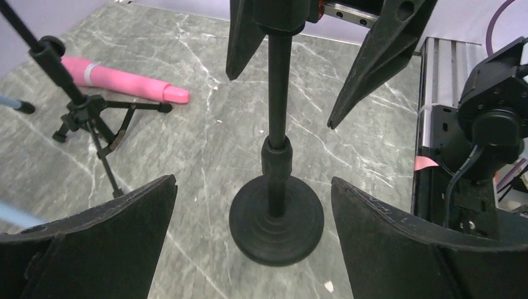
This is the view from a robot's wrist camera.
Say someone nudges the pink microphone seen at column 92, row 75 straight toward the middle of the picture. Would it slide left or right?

right

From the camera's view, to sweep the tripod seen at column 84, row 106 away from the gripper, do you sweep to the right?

no

